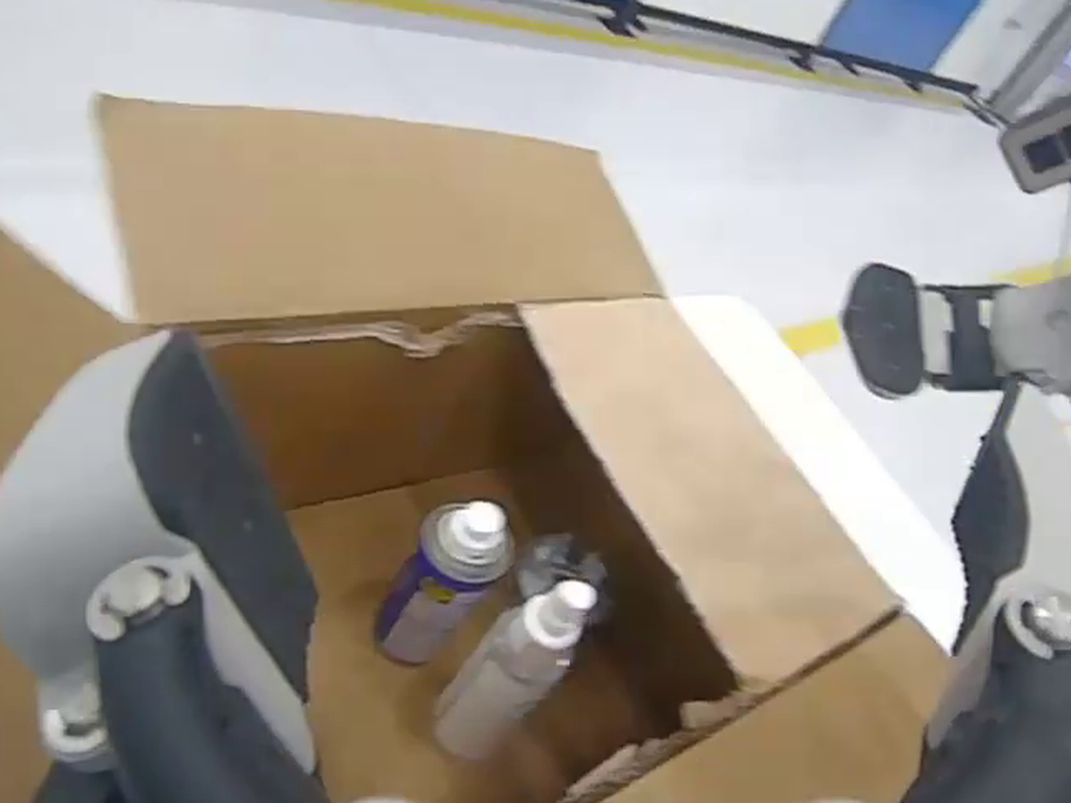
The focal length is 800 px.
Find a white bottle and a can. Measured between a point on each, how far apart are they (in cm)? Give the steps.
White bottle: pixel (527, 652), depth ≈ 36.0 cm
Can: pixel (460, 553), depth ≈ 38.2 cm
Offset across the image ≈ 5.2 cm
Depth offset = 38.2 - 36.0 = 2.2 cm
Total distance = √(offset across the image² + depth offset²) = √(5.2² + 2.2²) = 5.6 cm
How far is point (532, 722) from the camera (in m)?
0.44
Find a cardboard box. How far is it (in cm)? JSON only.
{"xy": [430, 315], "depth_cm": 40.2}
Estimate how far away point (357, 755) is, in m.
0.38
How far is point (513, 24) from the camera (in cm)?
270.2
